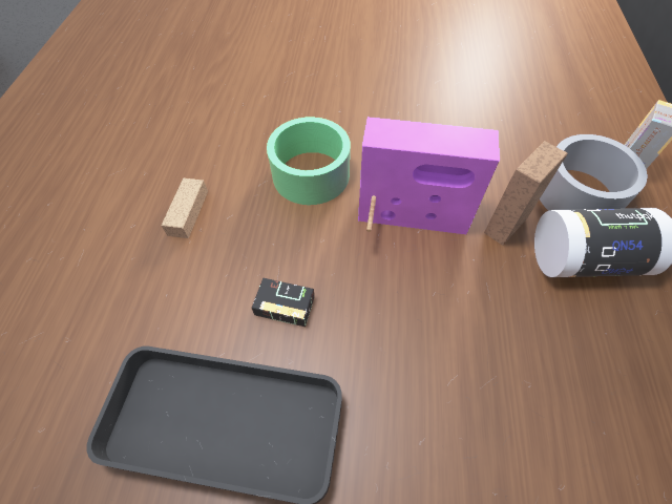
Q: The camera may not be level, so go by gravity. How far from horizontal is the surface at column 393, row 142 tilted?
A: roughly 0 degrees
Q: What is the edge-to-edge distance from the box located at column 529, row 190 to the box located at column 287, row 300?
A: roughly 7.7 in
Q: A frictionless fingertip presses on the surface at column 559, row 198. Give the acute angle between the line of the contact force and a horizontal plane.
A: roughly 0 degrees
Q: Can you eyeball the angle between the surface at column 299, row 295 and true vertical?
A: roughly 90 degrees
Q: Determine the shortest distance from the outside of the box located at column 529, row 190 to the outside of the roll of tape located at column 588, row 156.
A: roughly 1.1 in
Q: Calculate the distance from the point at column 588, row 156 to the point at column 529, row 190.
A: roughly 6.6 in
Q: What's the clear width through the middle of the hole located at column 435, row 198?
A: roughly 0.5 in
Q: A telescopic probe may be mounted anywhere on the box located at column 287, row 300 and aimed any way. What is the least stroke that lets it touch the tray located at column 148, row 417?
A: roughly 1.9 in
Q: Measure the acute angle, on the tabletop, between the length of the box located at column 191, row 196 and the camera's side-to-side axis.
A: roughly 81 degrees
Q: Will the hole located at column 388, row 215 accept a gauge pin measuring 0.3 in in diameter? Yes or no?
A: yes
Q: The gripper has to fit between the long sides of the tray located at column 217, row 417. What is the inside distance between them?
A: roughly 3.4 in
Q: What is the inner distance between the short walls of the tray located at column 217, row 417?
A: roughly 7.1 in
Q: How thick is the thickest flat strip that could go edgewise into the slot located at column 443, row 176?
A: roughly 1.0 in
